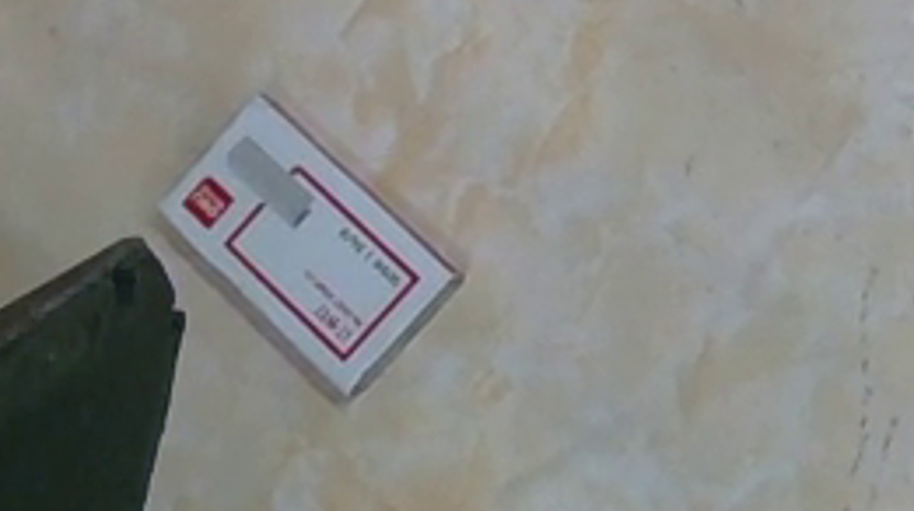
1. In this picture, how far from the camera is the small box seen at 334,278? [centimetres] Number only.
32.6
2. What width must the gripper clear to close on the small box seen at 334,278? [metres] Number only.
0.041
